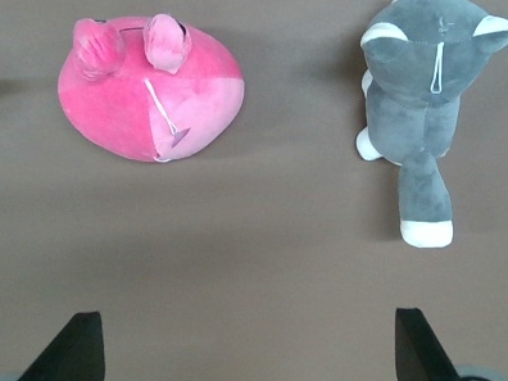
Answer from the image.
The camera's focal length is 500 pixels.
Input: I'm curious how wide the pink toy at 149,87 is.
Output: 17.7cm
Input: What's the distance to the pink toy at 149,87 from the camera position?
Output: 45.4cm
